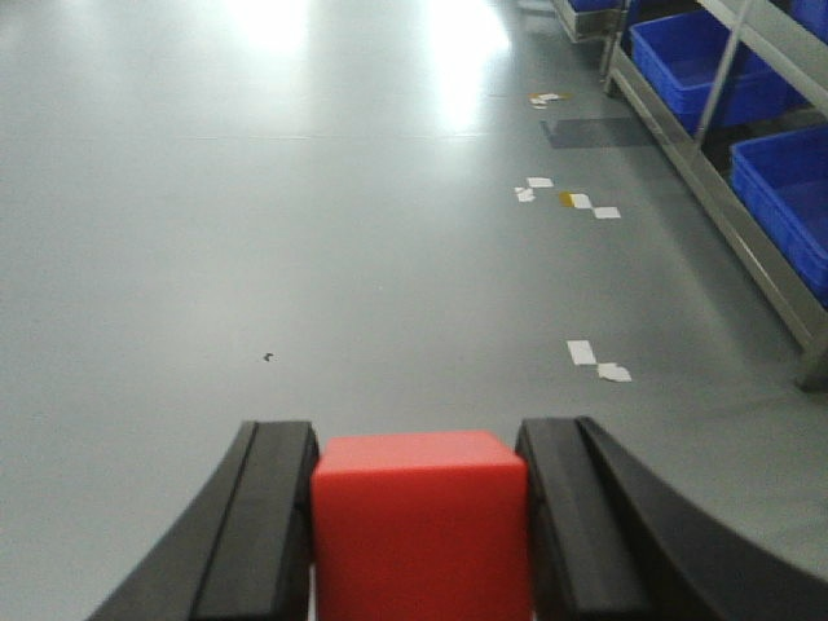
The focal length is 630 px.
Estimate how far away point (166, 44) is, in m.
2.493
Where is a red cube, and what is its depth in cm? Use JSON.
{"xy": [421, 537], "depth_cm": 10.1}
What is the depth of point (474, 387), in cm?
134.6
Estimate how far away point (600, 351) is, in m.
1.424
